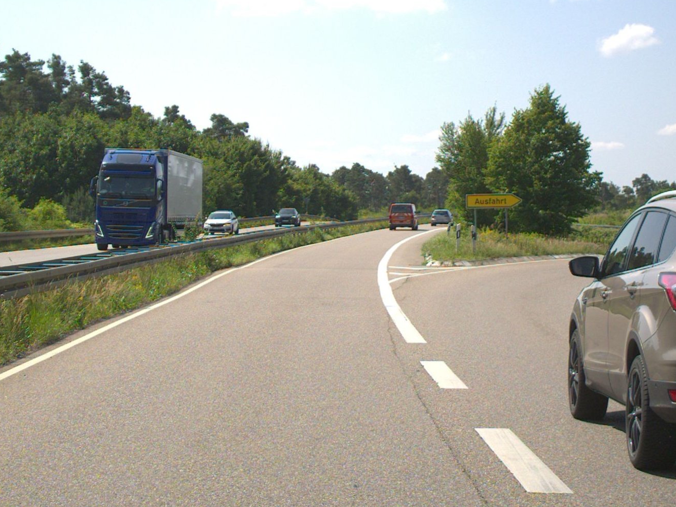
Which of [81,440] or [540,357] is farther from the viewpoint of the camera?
[540,357]

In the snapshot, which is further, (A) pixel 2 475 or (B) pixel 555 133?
(B) pixel 555 133

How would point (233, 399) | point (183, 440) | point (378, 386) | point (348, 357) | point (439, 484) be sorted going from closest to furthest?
point (439, 484) < point (183, 440) < point (233, 399) < point (378, 386) < point (348, 357)

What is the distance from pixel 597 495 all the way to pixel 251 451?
254cm

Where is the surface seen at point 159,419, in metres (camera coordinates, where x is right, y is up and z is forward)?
(-1.34, -1.23, 13.19)

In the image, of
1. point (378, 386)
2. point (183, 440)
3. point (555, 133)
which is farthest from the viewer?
point (555, 133)

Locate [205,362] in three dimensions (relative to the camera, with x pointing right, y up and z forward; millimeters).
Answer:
(-1371, -1119, 18163)

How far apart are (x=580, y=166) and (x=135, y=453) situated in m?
63.2

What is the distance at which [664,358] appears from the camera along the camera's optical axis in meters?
9.95

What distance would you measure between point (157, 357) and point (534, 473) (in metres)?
8.76

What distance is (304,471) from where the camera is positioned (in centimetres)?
1060

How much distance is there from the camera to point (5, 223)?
217 feet

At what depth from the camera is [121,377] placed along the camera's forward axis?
16.7 meters

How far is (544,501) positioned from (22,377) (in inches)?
316

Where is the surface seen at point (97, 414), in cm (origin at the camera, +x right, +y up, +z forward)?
(-185, -123, 1350)

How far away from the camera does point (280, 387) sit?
15.8 meters

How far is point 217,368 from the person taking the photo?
1750 centimetres

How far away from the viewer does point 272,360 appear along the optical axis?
18701 millimetres

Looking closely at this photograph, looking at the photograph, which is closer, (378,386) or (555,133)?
(378,386)

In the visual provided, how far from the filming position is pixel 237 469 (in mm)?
10620

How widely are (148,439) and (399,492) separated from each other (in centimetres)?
277

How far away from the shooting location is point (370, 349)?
20.1 metres

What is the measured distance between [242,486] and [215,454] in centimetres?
145
